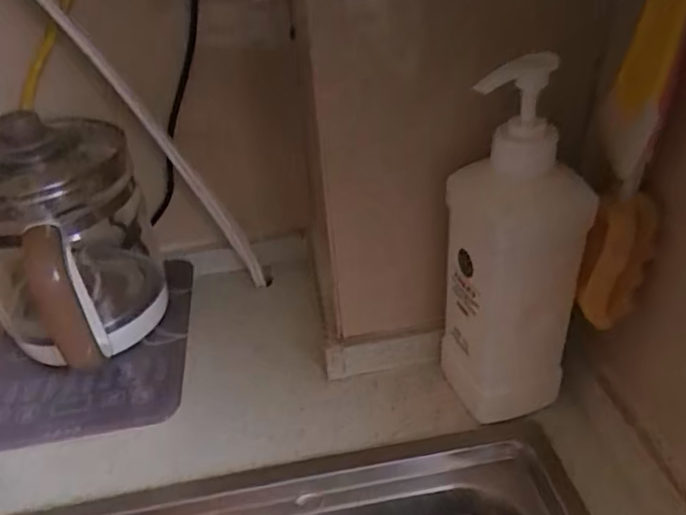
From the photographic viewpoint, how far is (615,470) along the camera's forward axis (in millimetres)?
407

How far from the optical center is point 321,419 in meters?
0.482

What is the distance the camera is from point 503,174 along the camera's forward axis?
1.168 ft

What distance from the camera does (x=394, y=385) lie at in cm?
50.1

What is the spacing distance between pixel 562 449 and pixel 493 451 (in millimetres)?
55

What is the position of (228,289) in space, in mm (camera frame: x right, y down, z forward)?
(-133, 37, 645)

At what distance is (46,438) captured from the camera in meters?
0.445

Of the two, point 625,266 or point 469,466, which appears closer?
point 625,266

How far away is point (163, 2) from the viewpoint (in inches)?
24.66

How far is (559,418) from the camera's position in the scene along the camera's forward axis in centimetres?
45.5

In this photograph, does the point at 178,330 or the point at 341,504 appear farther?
the point at 178,330

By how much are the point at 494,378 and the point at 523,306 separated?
73 millimetres

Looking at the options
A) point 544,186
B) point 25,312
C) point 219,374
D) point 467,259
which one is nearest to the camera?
point 544,186

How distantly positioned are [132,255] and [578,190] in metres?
0.451

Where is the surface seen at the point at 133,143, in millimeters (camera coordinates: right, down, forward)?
(-190, -104, 505)

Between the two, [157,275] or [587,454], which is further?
[157,275]

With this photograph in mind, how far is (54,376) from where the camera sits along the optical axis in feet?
1.624

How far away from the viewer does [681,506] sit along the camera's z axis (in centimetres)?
37.1

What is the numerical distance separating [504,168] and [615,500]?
252 mm

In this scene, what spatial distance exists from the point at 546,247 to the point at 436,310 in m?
0.308

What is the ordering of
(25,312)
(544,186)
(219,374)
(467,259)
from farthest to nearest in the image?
(219,374), (25,312), (467,259), (544,186)

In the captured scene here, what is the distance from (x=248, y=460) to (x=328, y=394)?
0.090 m

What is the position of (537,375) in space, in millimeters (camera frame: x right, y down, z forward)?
(155, 94, 443)
